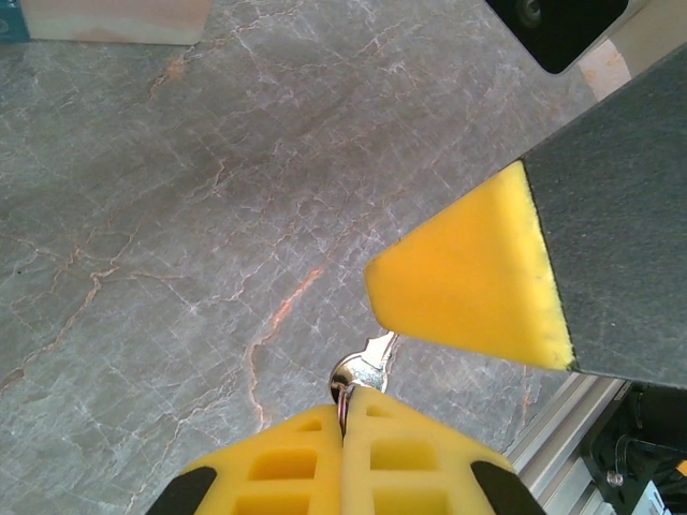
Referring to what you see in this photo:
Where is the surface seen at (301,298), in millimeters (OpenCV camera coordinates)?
(-25, 27, 280)

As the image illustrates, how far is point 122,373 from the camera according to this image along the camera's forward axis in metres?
0.22

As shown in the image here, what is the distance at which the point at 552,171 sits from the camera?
0.07 m

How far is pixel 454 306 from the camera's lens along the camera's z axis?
0.08 metres

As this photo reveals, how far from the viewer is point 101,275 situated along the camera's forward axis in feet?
0.74

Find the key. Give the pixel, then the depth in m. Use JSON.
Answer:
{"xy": [368, 363], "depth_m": 0.101}

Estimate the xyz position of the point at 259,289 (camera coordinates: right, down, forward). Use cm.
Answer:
(-5.0, 1.9, 26.8)

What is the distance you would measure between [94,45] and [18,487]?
0.25 m

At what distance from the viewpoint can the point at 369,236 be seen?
1.057 ft

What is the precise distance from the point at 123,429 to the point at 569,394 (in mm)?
362

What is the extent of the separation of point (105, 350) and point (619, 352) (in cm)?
22.8

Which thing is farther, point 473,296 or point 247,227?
point 247,227

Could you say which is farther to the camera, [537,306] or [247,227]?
[247,227]

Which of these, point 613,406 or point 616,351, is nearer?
point 616,351

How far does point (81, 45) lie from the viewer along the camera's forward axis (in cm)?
25.7

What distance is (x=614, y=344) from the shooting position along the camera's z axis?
6.3cm

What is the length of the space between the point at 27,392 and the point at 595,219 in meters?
0.24

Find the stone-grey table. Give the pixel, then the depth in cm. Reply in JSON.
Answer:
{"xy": [161, 215], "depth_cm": 25.2}

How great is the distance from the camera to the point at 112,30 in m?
0.26
